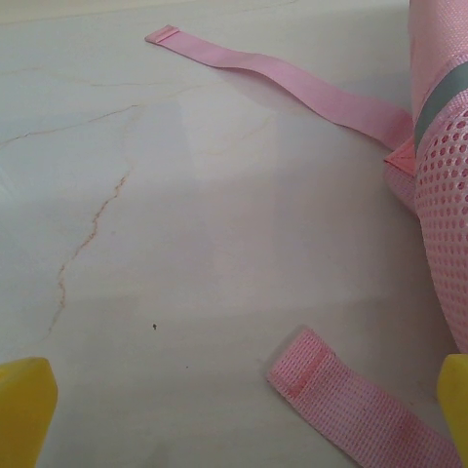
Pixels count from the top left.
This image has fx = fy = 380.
the short pink webbing strap near 356,405 depth: 5 inches
required lateral move for the short pink webbing strap near 356,405: Right
gripper advance to level with the long thin pink strap near 289,83: 8 inches
the long thin pink strap near 289,83 up/down from approach axis (gripper frame): Up: 2 inches
